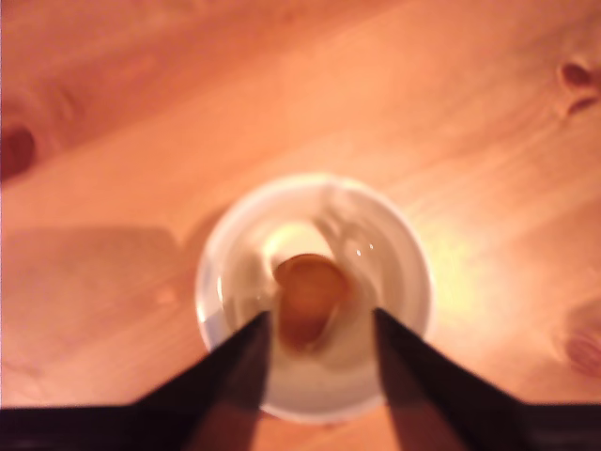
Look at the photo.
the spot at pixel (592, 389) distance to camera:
0.215 metres.
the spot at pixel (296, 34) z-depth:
0.227 metres.
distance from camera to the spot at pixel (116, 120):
0.223 metres.
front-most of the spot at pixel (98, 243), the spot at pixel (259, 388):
The spot at pixel (259, 388).
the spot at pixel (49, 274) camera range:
0.218 metres.
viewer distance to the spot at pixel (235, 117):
0.224 metres.
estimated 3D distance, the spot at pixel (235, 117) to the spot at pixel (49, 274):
0.124 metres.
